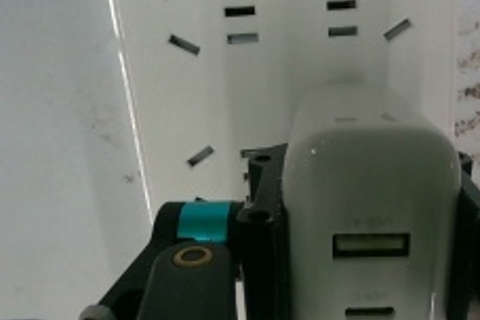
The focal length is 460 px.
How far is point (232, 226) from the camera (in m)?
0.089
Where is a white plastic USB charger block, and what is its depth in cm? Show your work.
Pixel: (371, 165)
Opposite edges: (291, 232), (451, 232)
Size in the image = 451 - 291 = 160 px
Actual size ≈ 3.0 cm
Depth = focal length × actual size / size in the image = 460 × 3.0 / 160 = 8.6 cm
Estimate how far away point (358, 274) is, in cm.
8.8
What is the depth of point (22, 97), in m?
0.136
